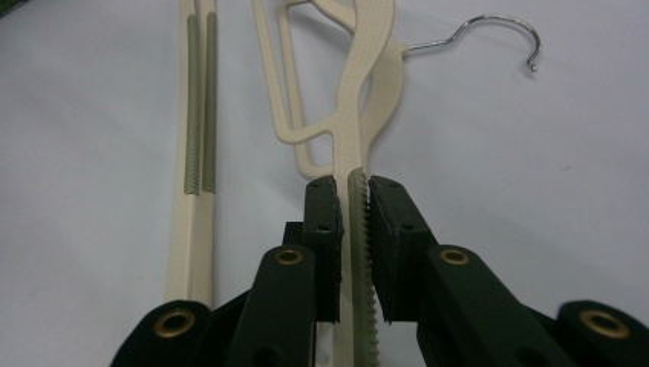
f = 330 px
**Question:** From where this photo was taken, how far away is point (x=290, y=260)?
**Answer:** 7.0 centimeters

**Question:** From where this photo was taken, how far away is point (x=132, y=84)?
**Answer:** 22.0 centimeters

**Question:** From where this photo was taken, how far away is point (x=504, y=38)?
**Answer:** 20.1 centimeters

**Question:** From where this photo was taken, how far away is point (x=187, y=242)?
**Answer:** 15.5 centimeters

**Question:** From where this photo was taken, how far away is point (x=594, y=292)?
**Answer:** 13.2 centimeters

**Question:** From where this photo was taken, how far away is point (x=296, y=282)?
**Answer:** 6.1 centimeters

